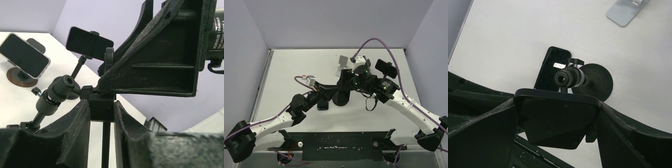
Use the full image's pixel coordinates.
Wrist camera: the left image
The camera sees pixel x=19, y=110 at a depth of 39.9 centimetres.
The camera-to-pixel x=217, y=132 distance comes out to 38.1 centimetres.
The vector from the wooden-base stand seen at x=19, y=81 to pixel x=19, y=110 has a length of 10.7 centimetres.
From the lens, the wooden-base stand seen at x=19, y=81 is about 45.9 centimetres away.
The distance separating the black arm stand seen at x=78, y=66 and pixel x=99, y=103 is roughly 40.3 centimetres.
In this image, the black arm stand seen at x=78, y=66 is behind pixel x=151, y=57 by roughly 38.9 centimetres.
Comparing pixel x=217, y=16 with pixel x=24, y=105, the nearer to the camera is pixel x=217, y=16.
